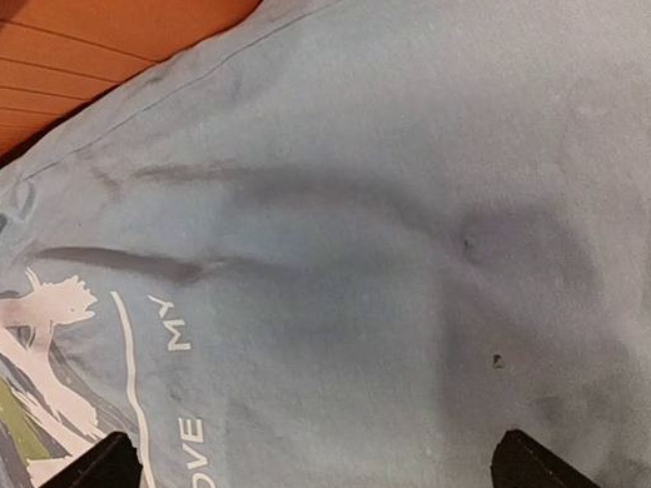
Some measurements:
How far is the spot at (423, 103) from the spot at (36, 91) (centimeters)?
16.3 cm.
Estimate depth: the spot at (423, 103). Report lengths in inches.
4.4 in.
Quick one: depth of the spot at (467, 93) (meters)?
0.107 m.
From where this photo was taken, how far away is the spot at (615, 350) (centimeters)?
8.5 cm.
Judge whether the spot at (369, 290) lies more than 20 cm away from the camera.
No.
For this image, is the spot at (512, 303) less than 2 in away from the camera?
No.
